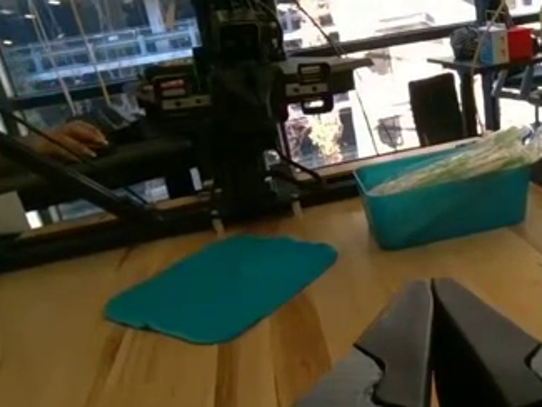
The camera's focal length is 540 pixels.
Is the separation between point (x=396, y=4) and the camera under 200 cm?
No.

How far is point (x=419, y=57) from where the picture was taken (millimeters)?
3571 mm.

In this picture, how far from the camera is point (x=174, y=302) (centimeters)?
56.9 cm.

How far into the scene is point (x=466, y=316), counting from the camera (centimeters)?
8.0 cm.

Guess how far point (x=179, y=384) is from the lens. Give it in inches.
17.0 in.

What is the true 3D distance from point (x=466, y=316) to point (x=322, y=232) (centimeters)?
58.4 cm.

